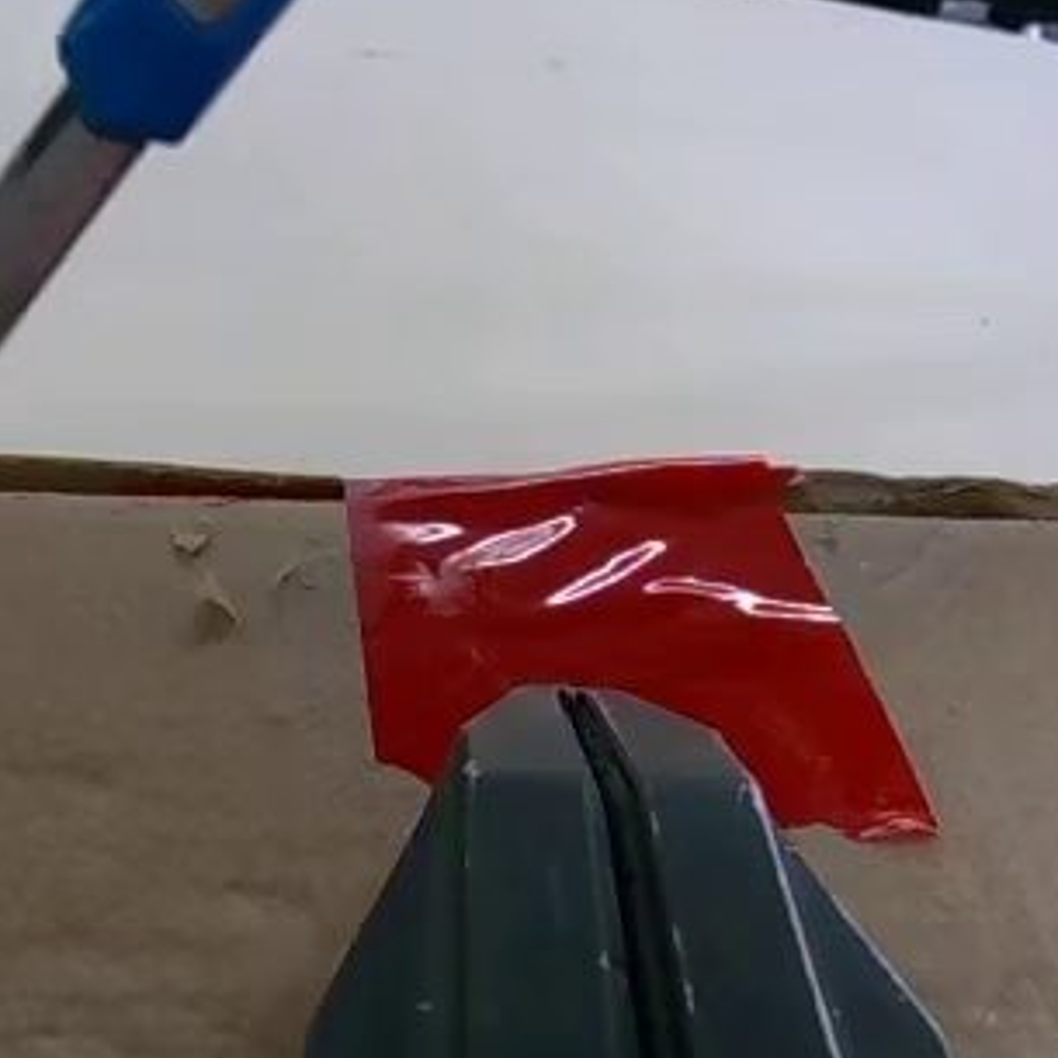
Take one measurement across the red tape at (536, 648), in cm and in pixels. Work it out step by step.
Physical size ≈ 4.6 cm
Endpoints: (362, 648), (851, 648)
Size in pixels = 851 - 362 = 489 px
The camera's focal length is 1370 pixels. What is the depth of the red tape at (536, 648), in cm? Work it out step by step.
Distance from the camera = focal length · physical size / size in pixels = 1370 · 4.6 / 489 = 12.9 cm
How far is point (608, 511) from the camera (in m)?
0.142
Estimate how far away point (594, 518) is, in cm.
14.1
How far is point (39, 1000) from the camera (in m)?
0.093
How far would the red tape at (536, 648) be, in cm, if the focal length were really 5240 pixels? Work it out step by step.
Distance from the camera = focal length · physical size / size in pixels = 5240 · 4.6 / 489 = 49.3 cm
